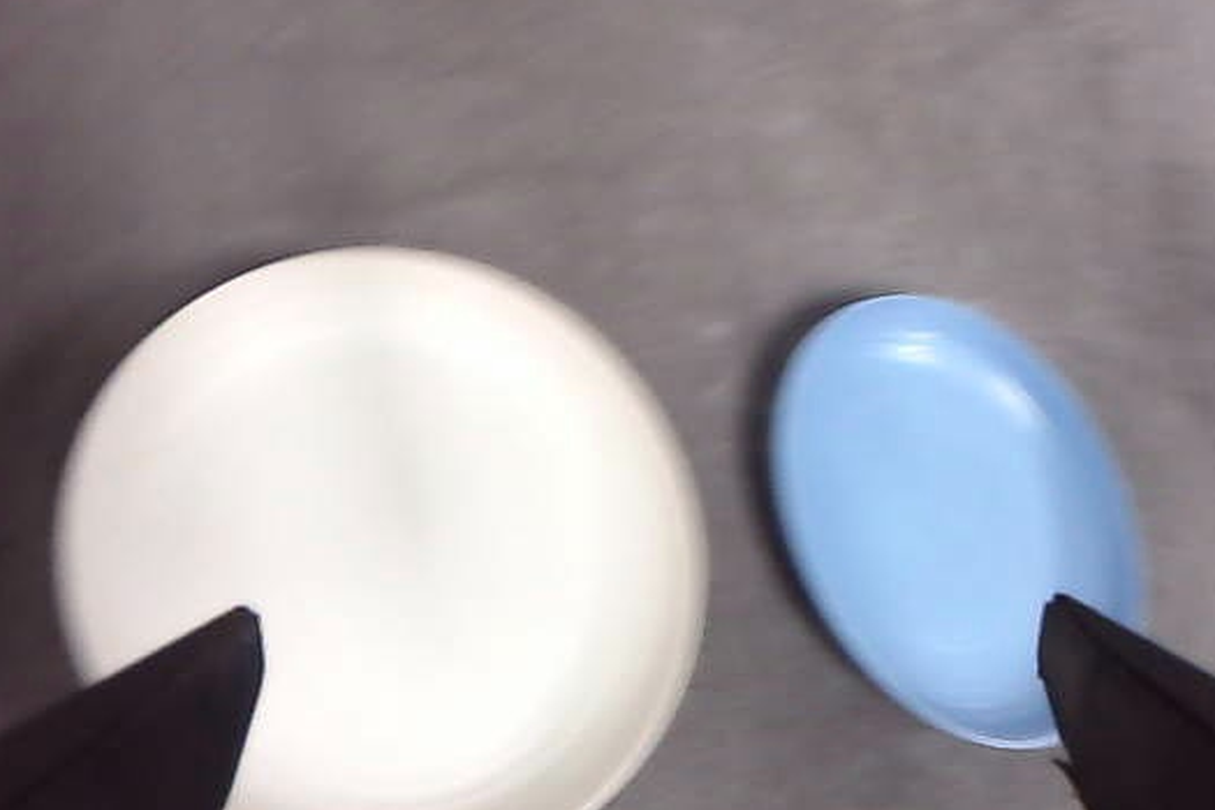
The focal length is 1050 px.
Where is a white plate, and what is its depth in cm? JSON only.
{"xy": [396, 551], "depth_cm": 35.8}
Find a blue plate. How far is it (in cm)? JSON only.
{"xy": [952, 519], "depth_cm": 47.5}
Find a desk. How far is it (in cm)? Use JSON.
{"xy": [595, 54], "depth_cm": 49.4}
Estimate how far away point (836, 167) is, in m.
0.546
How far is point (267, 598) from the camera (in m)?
0.334
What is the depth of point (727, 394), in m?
0.451
